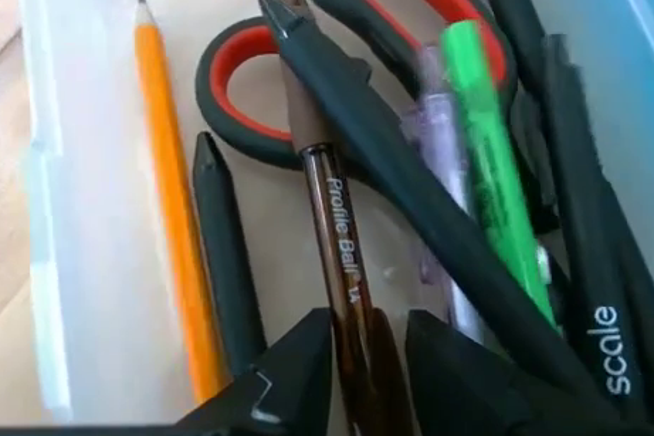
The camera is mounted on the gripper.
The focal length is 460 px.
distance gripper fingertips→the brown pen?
about 1.1 cm
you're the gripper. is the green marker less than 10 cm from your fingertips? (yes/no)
yes
